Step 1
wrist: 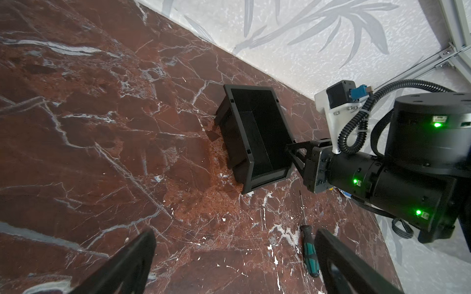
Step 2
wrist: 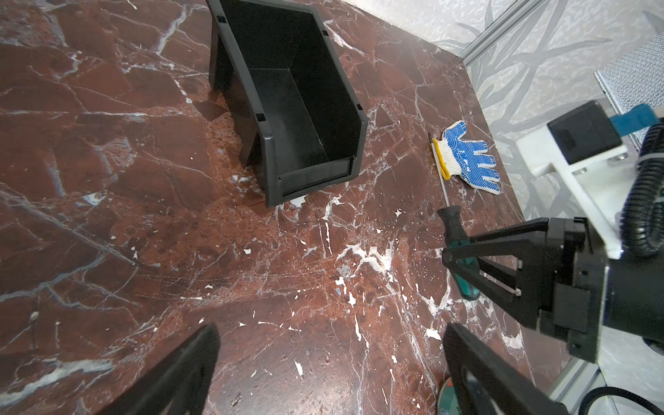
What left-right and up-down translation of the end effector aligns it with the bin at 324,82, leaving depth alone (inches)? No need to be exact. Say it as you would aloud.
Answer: Left zero inches, up three inches.
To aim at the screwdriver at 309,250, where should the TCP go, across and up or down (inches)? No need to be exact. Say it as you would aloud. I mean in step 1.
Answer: Right six inches, down ten inches.
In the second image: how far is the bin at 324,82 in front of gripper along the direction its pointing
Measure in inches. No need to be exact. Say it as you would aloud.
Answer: Ten inches.
